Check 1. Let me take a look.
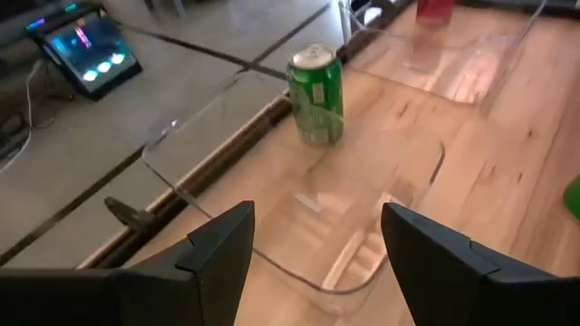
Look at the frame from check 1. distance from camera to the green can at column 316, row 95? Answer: Roughly 0.34 meters.
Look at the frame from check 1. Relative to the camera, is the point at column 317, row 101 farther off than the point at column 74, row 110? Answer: No.
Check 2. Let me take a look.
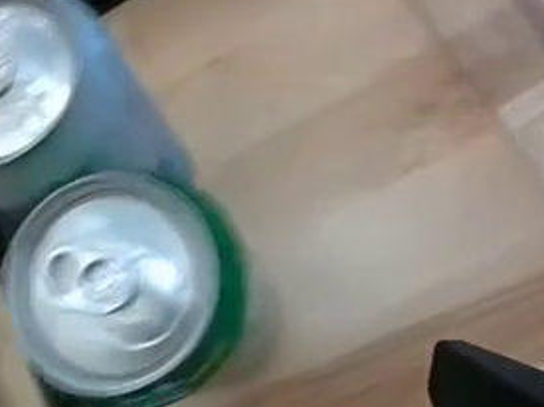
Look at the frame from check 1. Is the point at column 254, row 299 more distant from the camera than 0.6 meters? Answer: No.
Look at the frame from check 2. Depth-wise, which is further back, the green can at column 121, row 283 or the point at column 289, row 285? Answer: The point at column 289, row 285.
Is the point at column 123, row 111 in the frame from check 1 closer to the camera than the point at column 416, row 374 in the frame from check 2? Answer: No.
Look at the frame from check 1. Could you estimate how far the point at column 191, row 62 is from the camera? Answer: Roughly 2.42 meters.
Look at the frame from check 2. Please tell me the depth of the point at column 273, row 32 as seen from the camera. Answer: Roughly 0.30 meters.
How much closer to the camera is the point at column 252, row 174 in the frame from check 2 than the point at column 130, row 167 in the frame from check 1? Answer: 1.44 meters.
